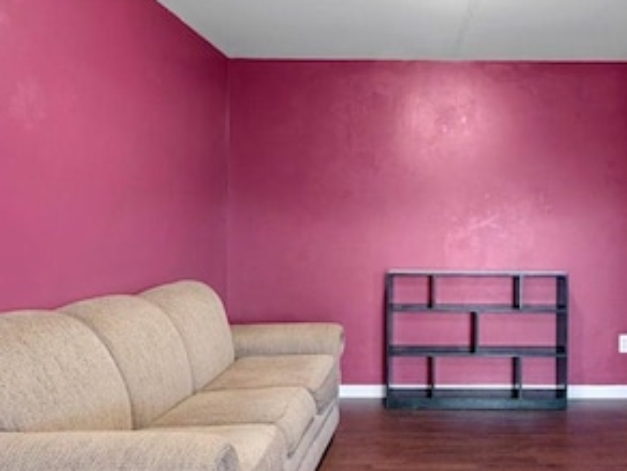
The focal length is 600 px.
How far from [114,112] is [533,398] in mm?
3029

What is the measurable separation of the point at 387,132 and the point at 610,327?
83.2 inches

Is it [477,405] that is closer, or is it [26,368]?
[26,368]

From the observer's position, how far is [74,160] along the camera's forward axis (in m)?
2.73

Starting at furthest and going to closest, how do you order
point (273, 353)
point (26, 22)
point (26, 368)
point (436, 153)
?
1. point (436, 153)
2. point (273, 353)
3. point (26, 22)
4. point (26, 368)

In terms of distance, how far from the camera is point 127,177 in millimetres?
3135

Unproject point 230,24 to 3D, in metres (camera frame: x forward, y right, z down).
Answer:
(3.73, -0.44, -1.24)

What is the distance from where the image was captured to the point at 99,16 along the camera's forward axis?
2.90 meters

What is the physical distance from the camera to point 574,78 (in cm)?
397

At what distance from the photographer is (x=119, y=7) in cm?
305

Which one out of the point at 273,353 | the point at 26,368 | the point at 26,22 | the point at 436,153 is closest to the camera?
the point at 26,368

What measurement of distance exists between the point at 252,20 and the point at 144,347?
1979 mm

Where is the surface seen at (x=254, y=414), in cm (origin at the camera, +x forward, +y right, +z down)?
(238, -19, 66)

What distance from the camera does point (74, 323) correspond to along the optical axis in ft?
7.70

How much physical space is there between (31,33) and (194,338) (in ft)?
4.62

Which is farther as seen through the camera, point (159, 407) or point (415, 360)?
point (415, 360)

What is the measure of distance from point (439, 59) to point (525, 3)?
1.16 meters

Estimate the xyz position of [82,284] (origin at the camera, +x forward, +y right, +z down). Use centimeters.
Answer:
(280, -91, 20)

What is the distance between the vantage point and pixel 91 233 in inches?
112

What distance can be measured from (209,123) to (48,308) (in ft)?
6.19

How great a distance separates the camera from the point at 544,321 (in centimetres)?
401

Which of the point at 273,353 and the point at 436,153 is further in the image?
the point at 436,153

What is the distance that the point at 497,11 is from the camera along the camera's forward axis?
3.15 meters
